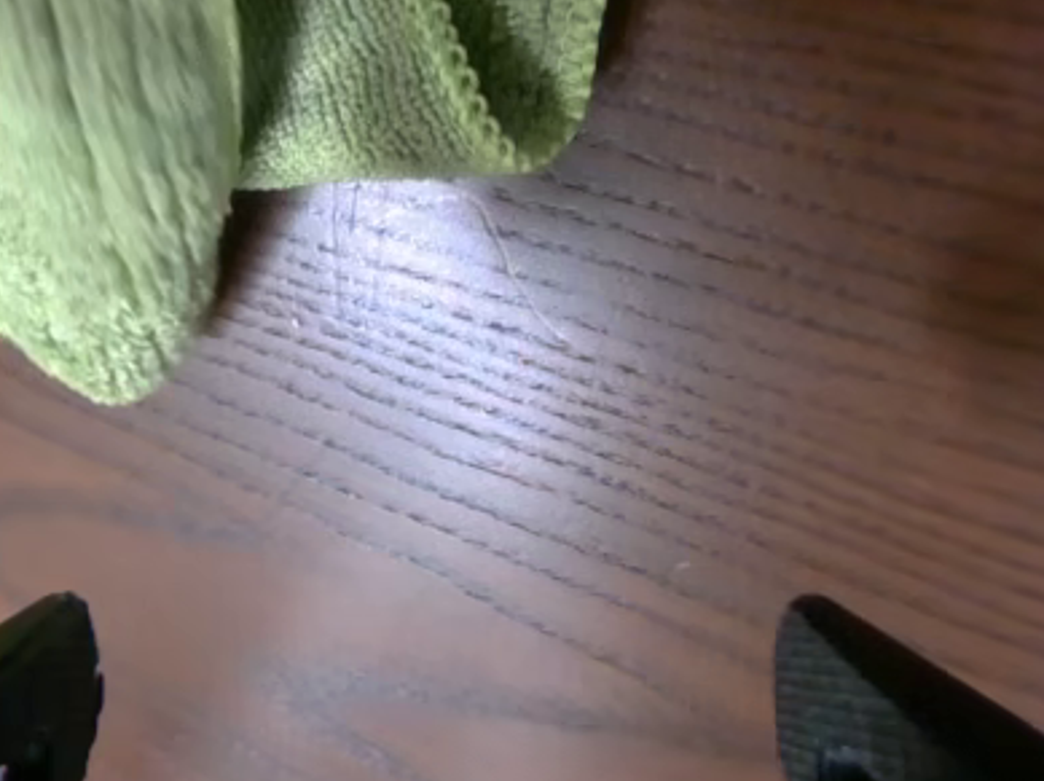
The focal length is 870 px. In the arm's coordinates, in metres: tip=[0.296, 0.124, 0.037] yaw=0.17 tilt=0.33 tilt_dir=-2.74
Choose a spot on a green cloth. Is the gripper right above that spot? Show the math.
Green cloth: pixel (65, 106)
Where the gripper would land: (531, 415)
Error right in the image ≈ -0.066 m
Error up in the image ≈ 0.047 m
Image right, in the arm's axes = (cos(yaw), sin(yaw)) = (cos(0.17), sin(0.17)) = (0.986, 0.169)
Image up, in the arm's axes = (-sin(yaw), cos(yaw)) = (-0.169, 0.986)
Move = error right · image right + error up · image up = -0.066 · (0.986, 0.169) + 0.047 · (-0.169, 0.986) = (-0.073, 0.035) m
Target = tip + move = (0.296, 0.124) + (-0.073, 0.035) = (0.223, 0.159) m
Length of the move = √((-0.073)² + 0.035²) = 0.081 m
Lined up (within 0.02 m)? 0.081 ≥ 0.02, so no
